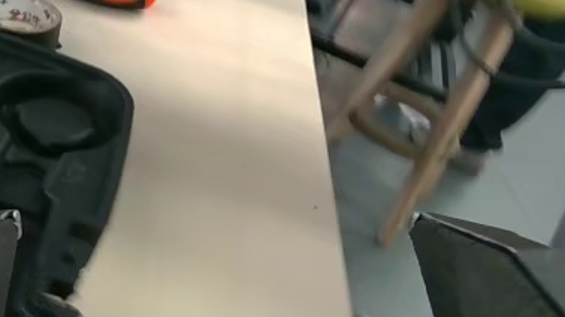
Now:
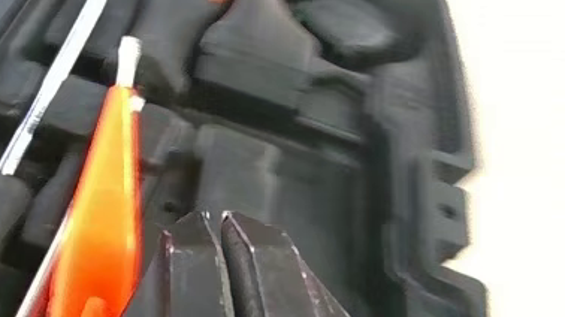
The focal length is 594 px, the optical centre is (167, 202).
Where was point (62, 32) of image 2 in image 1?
out of view
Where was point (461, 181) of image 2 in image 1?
[96, 238]
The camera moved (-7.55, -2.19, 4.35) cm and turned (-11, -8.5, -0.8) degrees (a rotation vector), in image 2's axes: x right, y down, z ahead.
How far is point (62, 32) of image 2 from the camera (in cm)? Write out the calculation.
Match in image 1: out of view, so can't triangulate
Depth ≈ 18.8 cm
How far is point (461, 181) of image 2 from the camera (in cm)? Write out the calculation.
Match in image 1: (96, 238)
Lens distortion: small
With the camera's turn undone = (96, 238) rotated by (11, 8.5, 0.8) degrees = (185, 123)
Parallax in x = 185 - 461 = -276 px
Pixels from centre = 185 - 167 = 18 px
Depth = (focal length × move right - pixels from centre × move ahead) / parallax = (594 × (-7.55) - 18 × 4.35) / (-276) = (-4484.7 - 78.3) / (-276) = -4563 / (-276) = 16.5 cm
